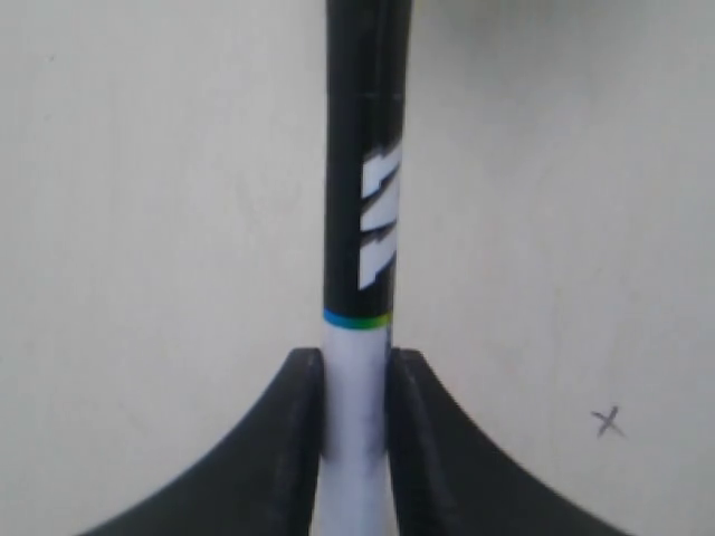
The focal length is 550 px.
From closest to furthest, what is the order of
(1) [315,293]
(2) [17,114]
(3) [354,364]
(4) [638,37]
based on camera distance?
(3) [354,364] → (4) [638,37] → (1) [315,293] → (2) [17,114]

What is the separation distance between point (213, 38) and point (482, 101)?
0.09 metres

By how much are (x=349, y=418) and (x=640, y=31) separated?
0.356 feet

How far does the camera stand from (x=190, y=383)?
0.20 m

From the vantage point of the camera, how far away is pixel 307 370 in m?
0.10

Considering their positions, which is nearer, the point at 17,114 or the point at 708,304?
the point at 708,304

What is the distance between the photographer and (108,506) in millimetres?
228

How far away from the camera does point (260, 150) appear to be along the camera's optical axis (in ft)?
0.57

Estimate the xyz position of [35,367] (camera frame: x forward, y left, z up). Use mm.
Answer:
(235, 135, -53)

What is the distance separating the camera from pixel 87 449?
0.23 meters

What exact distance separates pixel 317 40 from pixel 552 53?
66mm

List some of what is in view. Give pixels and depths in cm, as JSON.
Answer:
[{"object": "marker", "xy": [360, 223], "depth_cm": 9.8}, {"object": "cross", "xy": [608, 421], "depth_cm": 14.3}]

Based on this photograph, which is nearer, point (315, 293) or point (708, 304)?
point (708, 304)

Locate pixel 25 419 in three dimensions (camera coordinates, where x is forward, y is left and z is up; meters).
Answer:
(0.243, 0.144, -0.077)

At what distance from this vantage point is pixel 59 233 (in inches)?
8.55

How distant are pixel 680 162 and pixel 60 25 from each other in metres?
0.20

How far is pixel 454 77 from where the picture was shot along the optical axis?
147 millimetres

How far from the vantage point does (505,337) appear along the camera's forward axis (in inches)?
5.93
